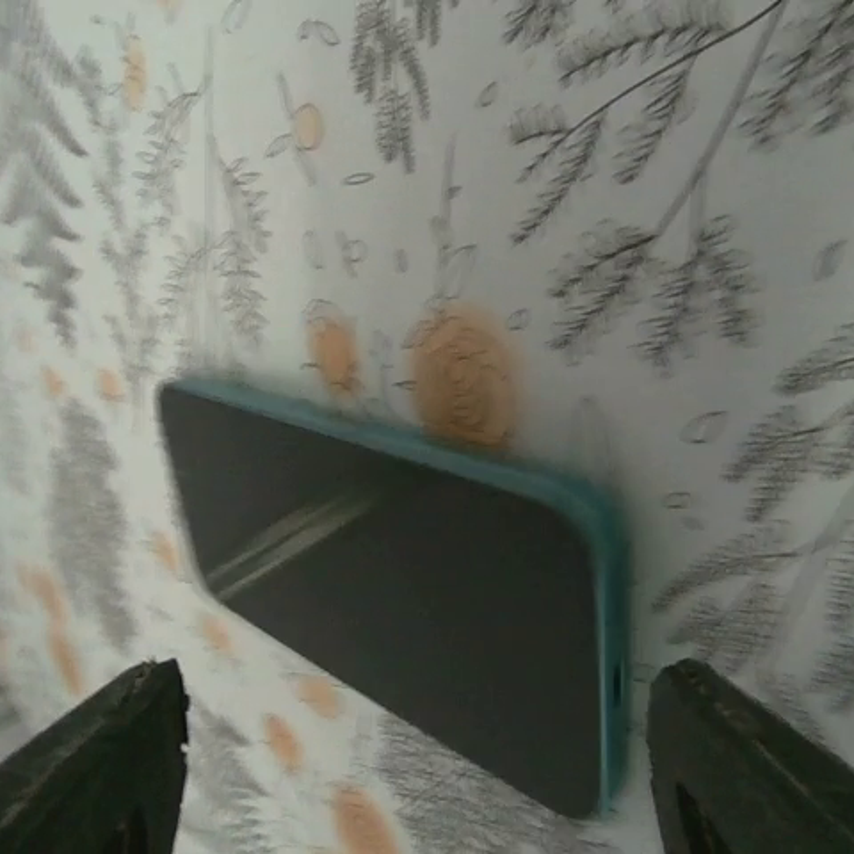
Should the teal case located at <568, 493> go left or right, in this view, to end up in line with the gripper? Answer: left
The dark teal phone located at <422, 559> is where the teal case located at <568, 493> has to end up. Which way does it move, left or right? Answer: left
